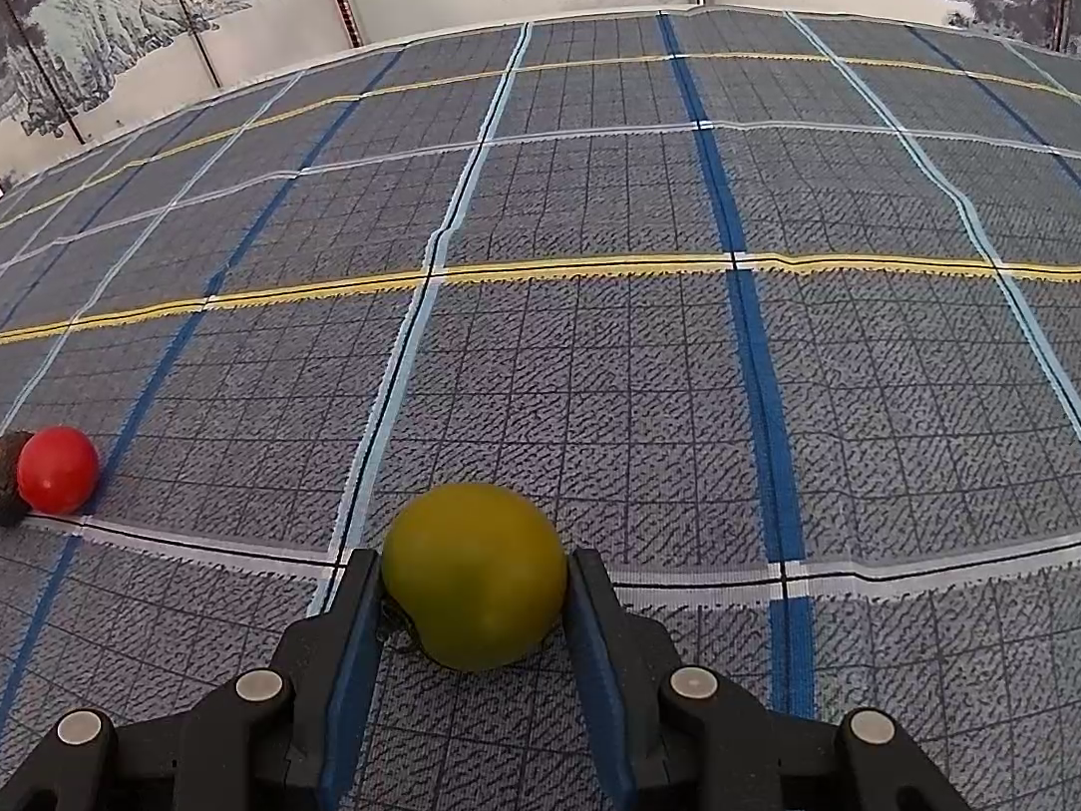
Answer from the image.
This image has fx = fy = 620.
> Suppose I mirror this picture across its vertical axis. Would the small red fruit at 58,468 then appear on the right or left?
Right
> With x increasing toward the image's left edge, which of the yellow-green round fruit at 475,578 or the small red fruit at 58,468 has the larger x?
The small red fruit
